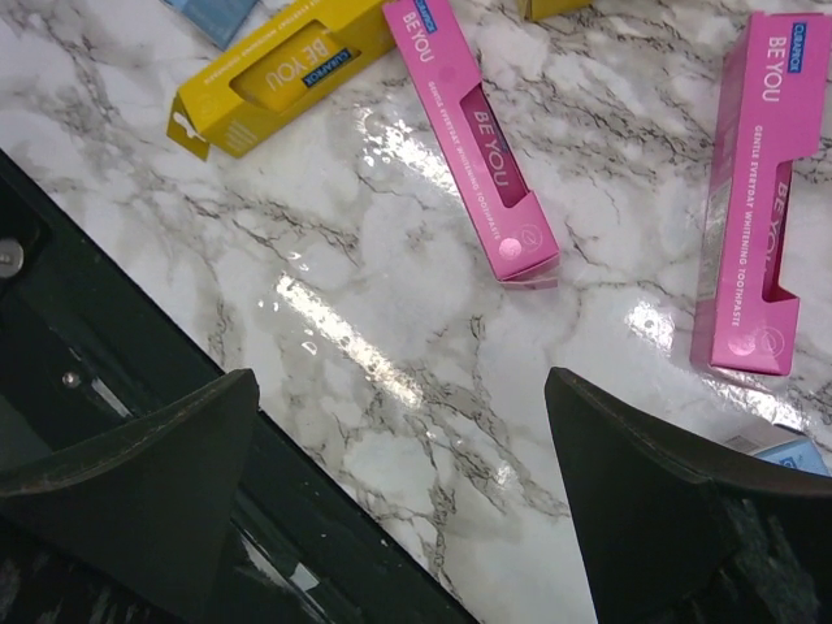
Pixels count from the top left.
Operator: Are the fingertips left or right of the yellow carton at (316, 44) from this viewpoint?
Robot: right
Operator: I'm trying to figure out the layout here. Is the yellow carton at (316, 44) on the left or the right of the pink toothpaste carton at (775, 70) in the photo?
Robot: left
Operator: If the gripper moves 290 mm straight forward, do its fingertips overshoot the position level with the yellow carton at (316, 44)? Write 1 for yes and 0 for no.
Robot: 1
